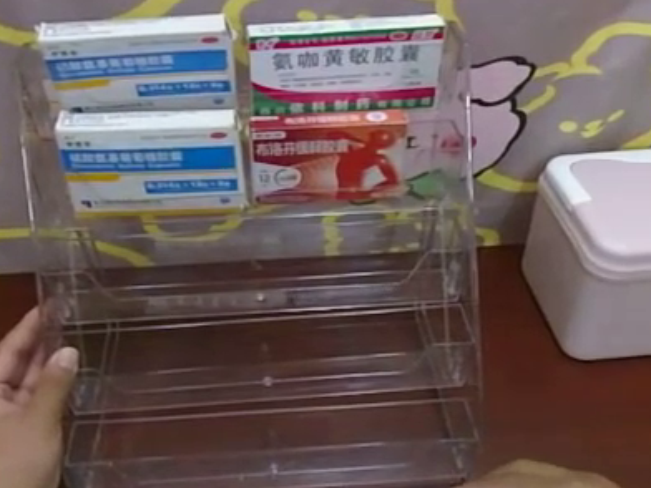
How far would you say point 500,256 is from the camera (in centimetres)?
83.5

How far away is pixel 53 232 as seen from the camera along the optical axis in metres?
0.57

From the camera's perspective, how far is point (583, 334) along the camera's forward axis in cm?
72.3

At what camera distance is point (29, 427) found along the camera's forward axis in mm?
503

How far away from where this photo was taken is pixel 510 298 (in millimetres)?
797

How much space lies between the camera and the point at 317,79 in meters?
0.55

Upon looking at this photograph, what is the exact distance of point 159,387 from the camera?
693 millimetres

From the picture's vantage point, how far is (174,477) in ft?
1.99
